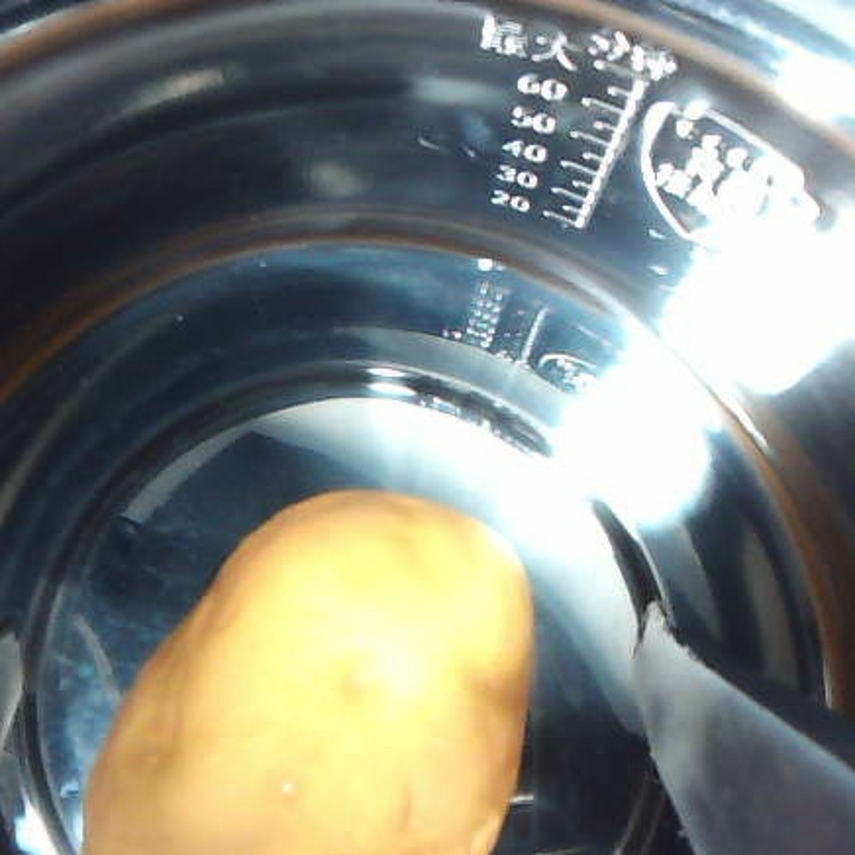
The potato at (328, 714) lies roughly 0.021 m from the fingertips.
